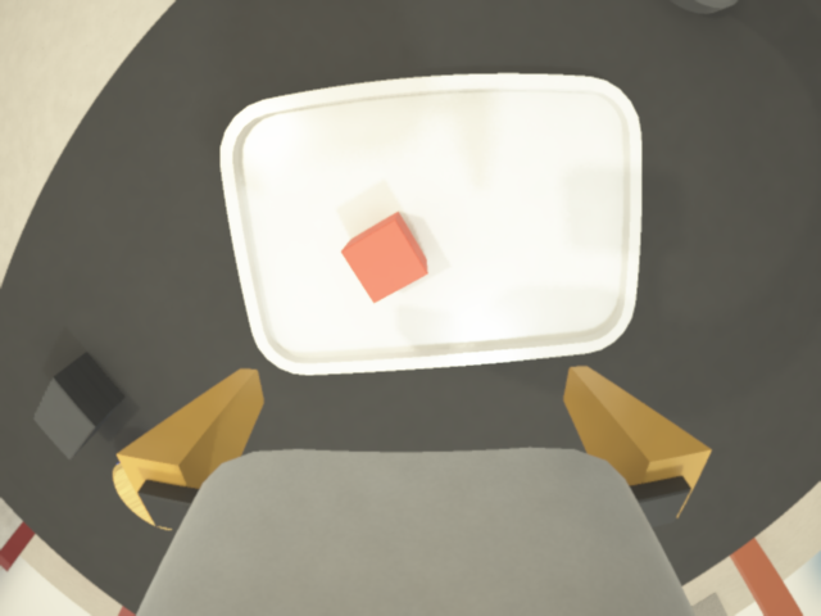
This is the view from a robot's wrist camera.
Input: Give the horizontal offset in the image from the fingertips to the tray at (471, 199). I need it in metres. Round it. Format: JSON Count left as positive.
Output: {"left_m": -0.03}
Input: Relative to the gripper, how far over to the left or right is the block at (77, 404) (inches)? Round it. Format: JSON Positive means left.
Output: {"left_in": 10}
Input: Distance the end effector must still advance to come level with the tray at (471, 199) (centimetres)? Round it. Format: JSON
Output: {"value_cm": 11}
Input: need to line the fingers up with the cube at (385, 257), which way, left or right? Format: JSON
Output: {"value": "left"}
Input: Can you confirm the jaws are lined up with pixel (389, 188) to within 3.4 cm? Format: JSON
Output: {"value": false}
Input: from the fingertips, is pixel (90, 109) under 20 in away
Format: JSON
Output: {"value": true}
